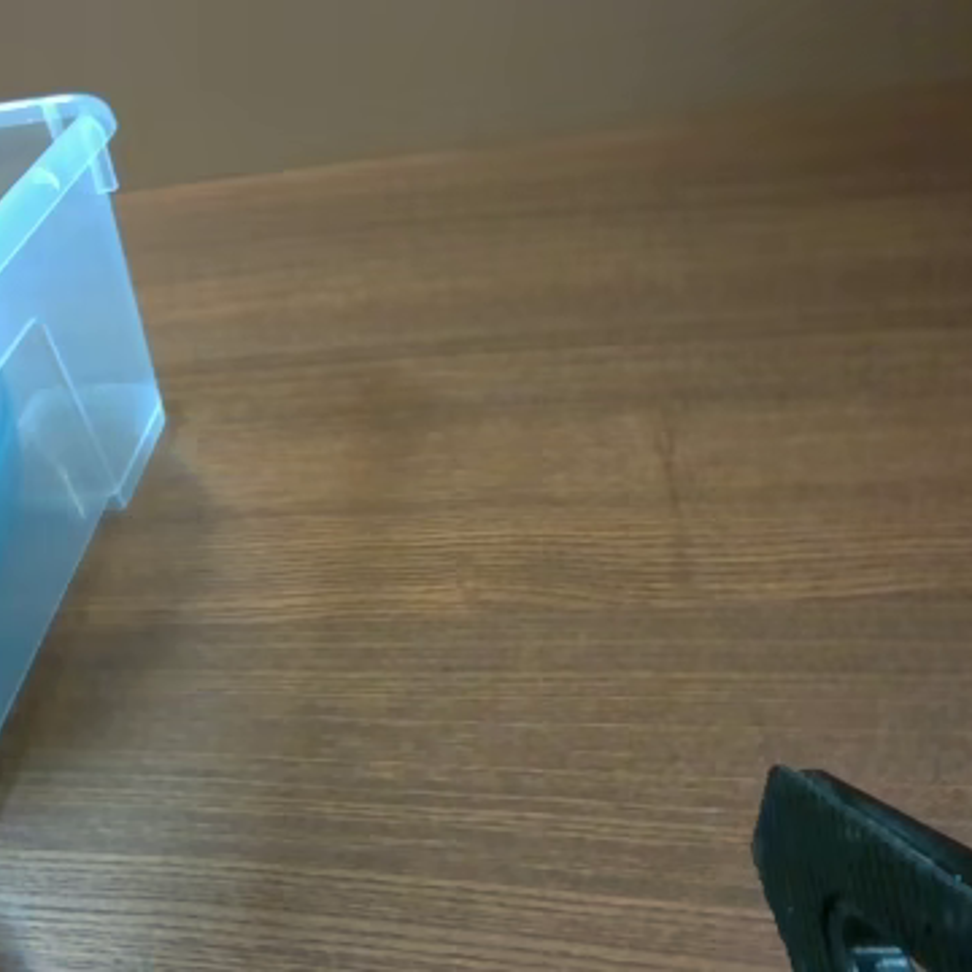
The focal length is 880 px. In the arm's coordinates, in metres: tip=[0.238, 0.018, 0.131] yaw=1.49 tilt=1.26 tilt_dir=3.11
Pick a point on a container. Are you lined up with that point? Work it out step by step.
Container: at (20, 460)
Spot straight below the gripper: below the image
Offset right in the image ~ -0.127 m
Offset up in the image ~ 0.171 m
Image right, in the arm's axes = (cos(yaw), sin(yaw)) = (cos(1.49), sin(1.49)) = (0.081, 0.997)
Image up, in the arm's axes = (-sin(yaw), cos(yaw)) = (-0.997, 0.081)
Move = offset right * image right + offset up * image up = -0.127 * (0.081, 0.997) + 0.171 * (-0.997, 0.081) = (-0.181, -0.113) m
Target = tip + move = (0.238, 0.018) + (-0.181, -0.113) = (0.057, -0.095) m
Distance to move = sqrt((-0.181)**2 + (-0.113)**2) = 0.213 m
Lined up (within 0.02 m)? 0.213 >= 0.02, so no
